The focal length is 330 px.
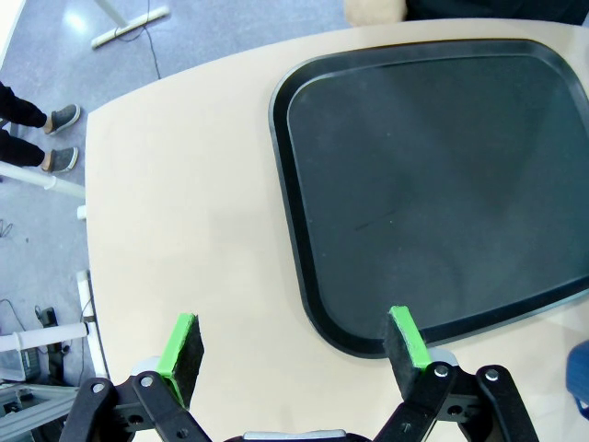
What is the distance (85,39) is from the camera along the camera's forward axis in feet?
4.808

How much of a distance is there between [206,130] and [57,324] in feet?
4.933

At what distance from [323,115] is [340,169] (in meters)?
0.052

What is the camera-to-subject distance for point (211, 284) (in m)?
0.279

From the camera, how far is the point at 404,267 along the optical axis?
0.257 m

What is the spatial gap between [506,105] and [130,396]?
0.354 meters

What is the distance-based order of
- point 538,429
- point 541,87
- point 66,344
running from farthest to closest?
point 66,344 > point 541,87 > point 538,429

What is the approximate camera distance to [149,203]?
0.295 meters

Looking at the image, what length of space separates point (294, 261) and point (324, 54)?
197mm

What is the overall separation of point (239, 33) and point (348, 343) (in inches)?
56.16

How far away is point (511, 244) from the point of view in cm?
24.6

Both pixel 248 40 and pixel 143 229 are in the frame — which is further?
pixel 248 40

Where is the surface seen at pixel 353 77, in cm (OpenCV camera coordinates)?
(5.5, -13.6, 28.2)

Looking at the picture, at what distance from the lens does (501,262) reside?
0.807ft

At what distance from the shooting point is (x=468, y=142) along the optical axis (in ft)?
0.859

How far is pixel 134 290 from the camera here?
0.942ft

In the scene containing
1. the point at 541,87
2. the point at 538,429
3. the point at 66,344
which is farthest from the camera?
the point at 66,344

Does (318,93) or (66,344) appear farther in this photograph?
(66,344)

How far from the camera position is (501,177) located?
0.835 ft

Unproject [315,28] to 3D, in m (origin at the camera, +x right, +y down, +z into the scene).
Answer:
(0.089, -0.838, 1.237)

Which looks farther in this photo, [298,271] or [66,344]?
[66,344]

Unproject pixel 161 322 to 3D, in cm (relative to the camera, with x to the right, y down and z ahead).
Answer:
(-12.1, 8.8, 28.0)

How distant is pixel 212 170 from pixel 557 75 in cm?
38.4
